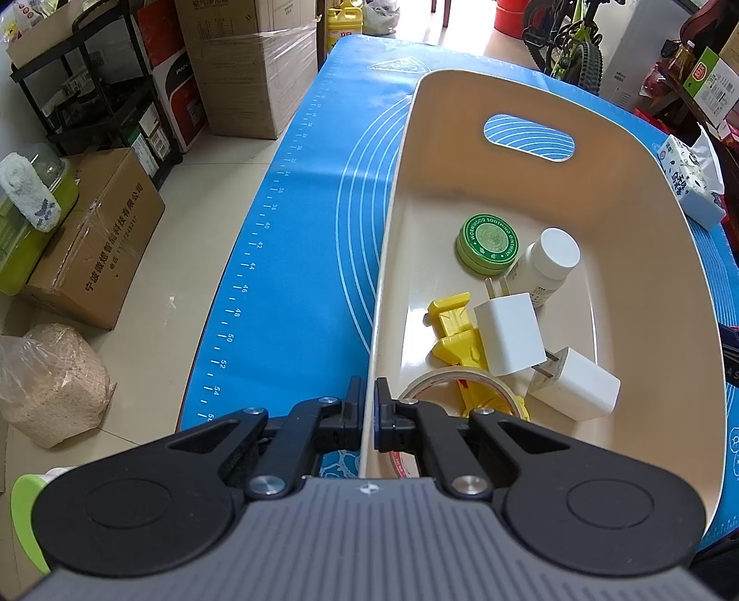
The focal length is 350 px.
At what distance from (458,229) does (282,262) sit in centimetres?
14.5

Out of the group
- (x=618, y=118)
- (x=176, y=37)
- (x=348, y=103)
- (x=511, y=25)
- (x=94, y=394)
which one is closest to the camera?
(x=348, y=103)

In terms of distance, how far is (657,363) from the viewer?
174 mm

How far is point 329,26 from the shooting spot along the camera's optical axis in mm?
1025

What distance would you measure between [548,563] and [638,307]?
24.5 centimetres

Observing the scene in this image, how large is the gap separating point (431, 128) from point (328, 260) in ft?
0.423

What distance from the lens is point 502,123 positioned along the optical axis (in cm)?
35.5

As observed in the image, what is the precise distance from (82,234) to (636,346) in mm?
883

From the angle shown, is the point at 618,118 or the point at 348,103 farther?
the point at 618,118

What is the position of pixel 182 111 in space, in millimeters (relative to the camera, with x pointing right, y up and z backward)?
(-571, 581, -813)

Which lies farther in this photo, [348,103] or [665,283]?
[348,103]

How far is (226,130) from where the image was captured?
93.9cm

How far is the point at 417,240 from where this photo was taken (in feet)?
0.890

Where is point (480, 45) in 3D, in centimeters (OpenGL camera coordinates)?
(59.0, 138.9, -141.8)

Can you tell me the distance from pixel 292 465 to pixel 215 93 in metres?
1.075

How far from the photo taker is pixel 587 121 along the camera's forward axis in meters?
0.204

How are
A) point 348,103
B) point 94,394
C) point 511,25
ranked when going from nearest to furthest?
point 348,103
point 94,394
point 511,25

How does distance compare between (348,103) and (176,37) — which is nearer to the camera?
(348,103)

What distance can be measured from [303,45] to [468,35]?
119.4 centimetres

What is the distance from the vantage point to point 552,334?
0.247 m

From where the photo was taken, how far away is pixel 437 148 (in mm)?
255

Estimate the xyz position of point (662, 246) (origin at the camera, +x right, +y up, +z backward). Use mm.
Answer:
(210, 41, -181)

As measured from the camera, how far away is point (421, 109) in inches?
8.26
